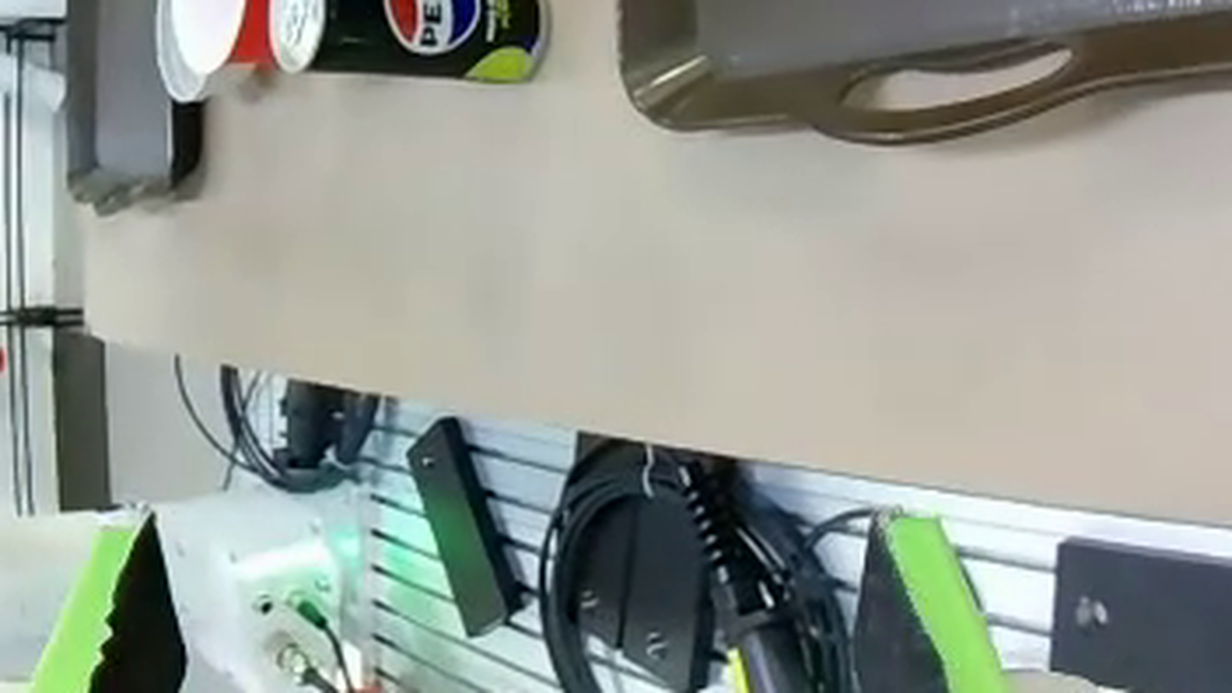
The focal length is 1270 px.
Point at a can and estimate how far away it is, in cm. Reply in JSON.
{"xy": [348, 12], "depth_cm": 51.0}
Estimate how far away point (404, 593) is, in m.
0.961
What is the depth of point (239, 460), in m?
1.129
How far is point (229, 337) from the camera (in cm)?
88.0
